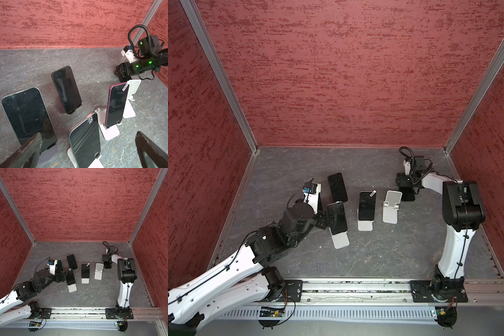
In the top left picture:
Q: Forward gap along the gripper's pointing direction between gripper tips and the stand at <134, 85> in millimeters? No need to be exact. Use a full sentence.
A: Projected onto the approach axis, the distance from the fingertips to the stand at <134, 85> comes to 278 millimetres.
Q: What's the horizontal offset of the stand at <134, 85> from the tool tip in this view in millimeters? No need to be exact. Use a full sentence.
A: The lateral offset of the stand at <134, 85> from the gripper fingertips is 193 millimetres right.
